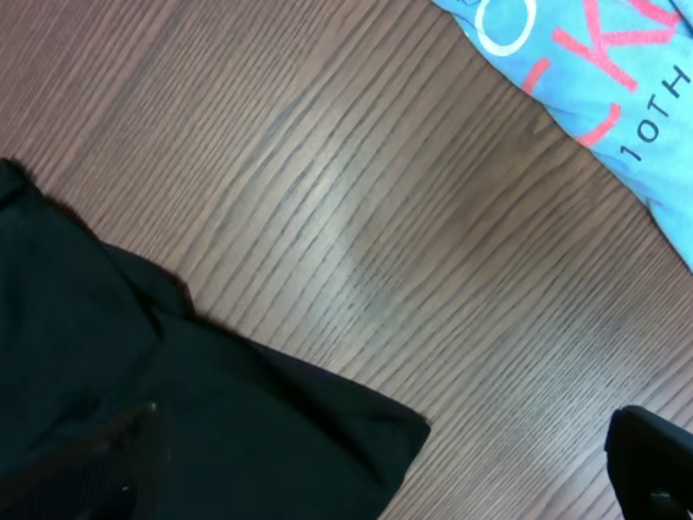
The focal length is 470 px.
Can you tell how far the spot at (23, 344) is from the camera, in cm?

About 31.8cm.

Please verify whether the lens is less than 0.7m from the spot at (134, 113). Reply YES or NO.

YES.

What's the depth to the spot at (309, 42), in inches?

About 10.7in.

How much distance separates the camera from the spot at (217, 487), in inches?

About 12.9in.

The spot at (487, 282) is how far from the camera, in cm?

About 28.2cm.

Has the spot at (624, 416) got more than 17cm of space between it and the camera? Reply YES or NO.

NO.

